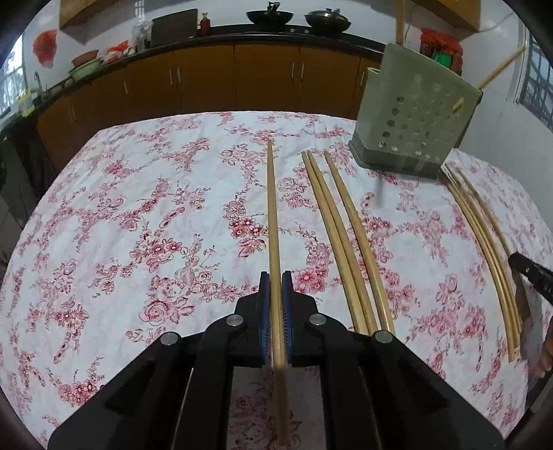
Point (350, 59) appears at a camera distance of 0.945 m.
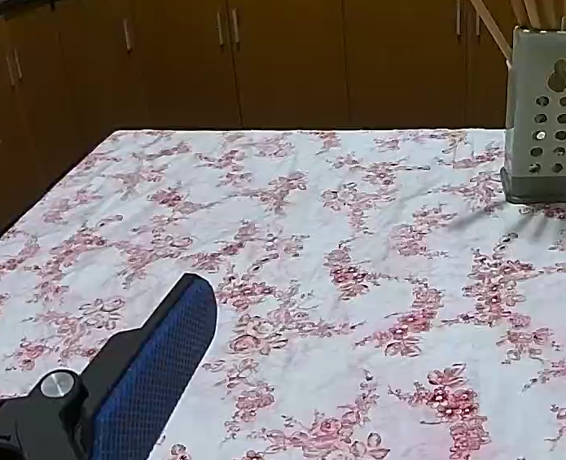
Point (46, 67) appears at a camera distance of 1.720 m.
